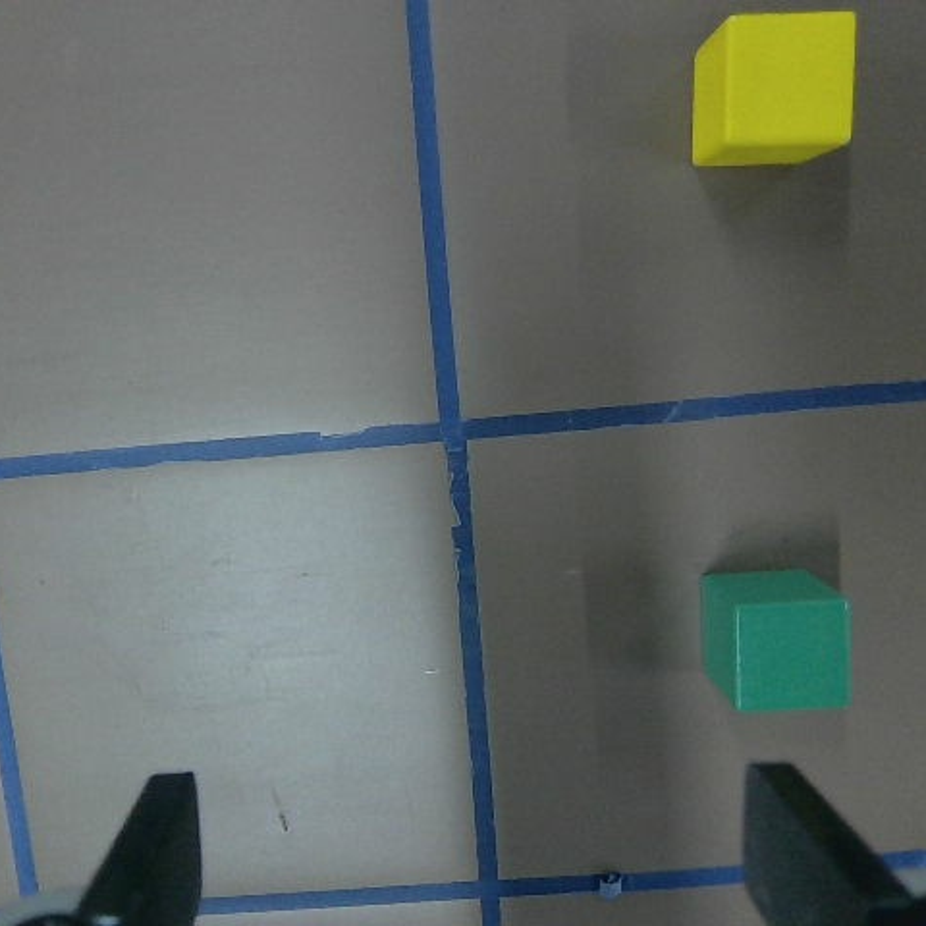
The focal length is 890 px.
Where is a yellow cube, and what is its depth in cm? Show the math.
Position in the image: (772, 72)
Opposite edges: (695, 88), (851, 88)
Size in pixels = 851 - 695 = 156 px
True size ≈ 6.1 cm
Depth = focal length × true size / size in pixels = 890 × 6.1 / 156 = 34.8 cm
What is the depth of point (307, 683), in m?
0.446
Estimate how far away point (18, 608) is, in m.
0.445
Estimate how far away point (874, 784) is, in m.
0.445
